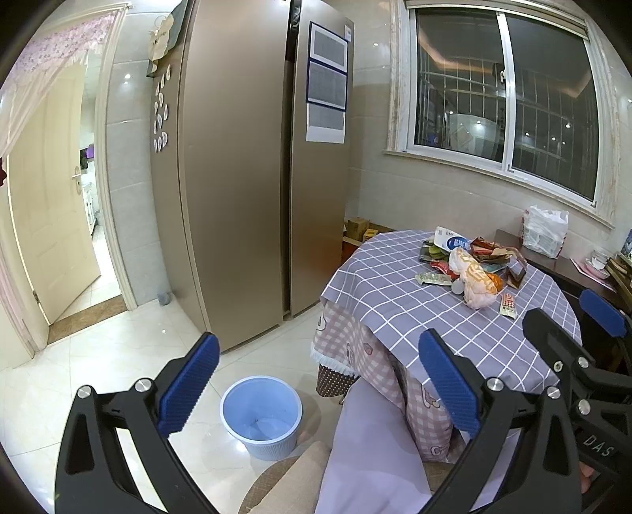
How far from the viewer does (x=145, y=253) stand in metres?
1.251

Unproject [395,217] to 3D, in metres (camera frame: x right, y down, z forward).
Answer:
(0.531, -0.324, 1.587)

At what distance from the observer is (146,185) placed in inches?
43.71

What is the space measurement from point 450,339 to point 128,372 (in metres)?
1.323

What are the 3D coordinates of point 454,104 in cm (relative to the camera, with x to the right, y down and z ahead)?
(90.6, -106.2, 116.5)

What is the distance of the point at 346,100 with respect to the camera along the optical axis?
1.054m

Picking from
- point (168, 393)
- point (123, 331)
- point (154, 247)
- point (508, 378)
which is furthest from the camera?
point (154, 247)

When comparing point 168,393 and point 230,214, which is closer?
point 168,393

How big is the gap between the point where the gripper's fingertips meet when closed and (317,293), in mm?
1343

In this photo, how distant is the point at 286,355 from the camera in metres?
1.109

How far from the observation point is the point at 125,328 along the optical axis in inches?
43.06

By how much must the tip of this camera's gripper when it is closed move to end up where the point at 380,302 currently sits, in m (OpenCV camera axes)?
(0.094, 0.022, 0.222)

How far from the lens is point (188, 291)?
103.4 cm

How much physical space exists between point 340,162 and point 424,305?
104.3 centimetres

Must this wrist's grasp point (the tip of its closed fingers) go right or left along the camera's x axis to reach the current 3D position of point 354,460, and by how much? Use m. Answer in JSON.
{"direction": "right", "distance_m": 0.056}

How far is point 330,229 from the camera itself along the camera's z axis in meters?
1.340

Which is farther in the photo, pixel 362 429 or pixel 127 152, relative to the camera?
pixel 127 152

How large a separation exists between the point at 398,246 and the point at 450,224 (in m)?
1.009

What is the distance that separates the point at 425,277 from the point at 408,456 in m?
0.312

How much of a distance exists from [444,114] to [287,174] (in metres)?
1.179

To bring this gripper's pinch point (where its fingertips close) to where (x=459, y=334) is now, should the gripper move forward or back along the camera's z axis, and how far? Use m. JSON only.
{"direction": "forward", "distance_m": 0.155}

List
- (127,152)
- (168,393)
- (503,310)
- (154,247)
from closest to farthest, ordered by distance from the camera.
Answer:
1. (168,393)
2. (503,310)
3. (127,152)
4. (154,247)

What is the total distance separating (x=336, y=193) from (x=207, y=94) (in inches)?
33.02

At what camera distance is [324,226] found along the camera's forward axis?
128.7 centimetres

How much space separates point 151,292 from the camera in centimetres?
135.6

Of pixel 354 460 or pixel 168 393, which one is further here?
pixel 354 460

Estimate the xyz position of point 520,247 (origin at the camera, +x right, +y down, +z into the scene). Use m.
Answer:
(0.953, -0.081, 0.854)
